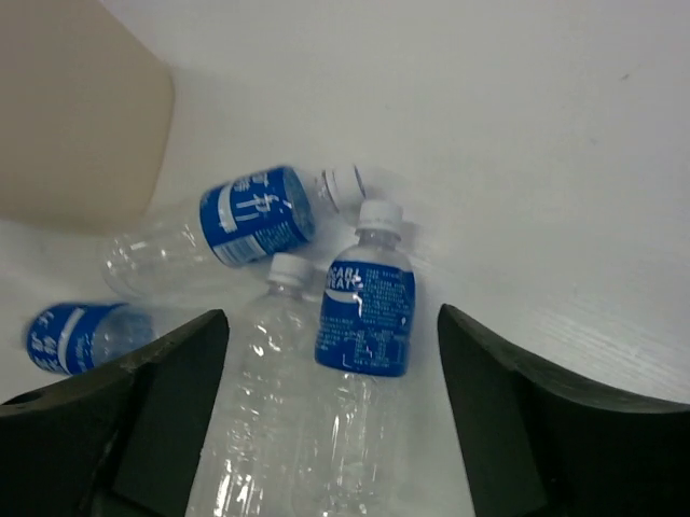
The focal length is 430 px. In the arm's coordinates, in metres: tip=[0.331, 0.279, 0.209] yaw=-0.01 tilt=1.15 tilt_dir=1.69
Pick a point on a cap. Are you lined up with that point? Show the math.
Cap: pixel (380, 214)
Spot straight below the gripper: (394, 341)
Offset right in the picture ≈ -0.008 m
Offset up in the picture ≈ 0.086 m
Picture right, in the arm's axes = (cos(yaw), sin(yaw)) = (cos(-0.01), sin(-0.01)) = (1.000, -0.010)
Picture up, in the arm's axes = (-sin(yaw), cos(yaw)) = (0.010, 1.000)
Move = offset right × picture right + offset up × picture up = -0.008 × (1.000, -0.010) + 0.086 × (0.010, 1.000) = (-0.007, 0.086) m
Goal = tip + move = (0.331, 0.279) + (-0.007, 0.086) = (0.324, 0.365) m
Distance to move = √((-0.007)² + 0.086²) = 0.086 m
Lined up (within 0.02 m)? 0.086 ≥ 0.02, so no
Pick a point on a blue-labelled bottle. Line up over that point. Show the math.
Blue-labelled bottle: pixel (262, 214)
Spot straight below the gripper: (394, 341)
Offset right in the picture ≈ -0.085 m
Offset up in the picture ≈ 0.088 m
Picture right, in the arm's axes = (cos(yaw), sin(yaw)) = (cos(-0.01), sin(-0.01)) = (1.000, -0.010)
Picture up, in the arm's axes = (-sin(yaw), cos(yaw)) = (0.010, 1.000)
Move = offset right × picture right + offset up × picture up = -0.085 × (1.000, -0.010) + 0.088 × (0.010, 1.000) = (-0.084, 0.089) m
Goal = tip + move = (0.331, 0.279) + (-0.084, 0.089) = (0.247, 0.368) m
Distance to move = √((-0.084)² + 0.089²) = 0.122 m
Already lined up (within 0.02 m)? 0.122 ≥ 0.02, so no
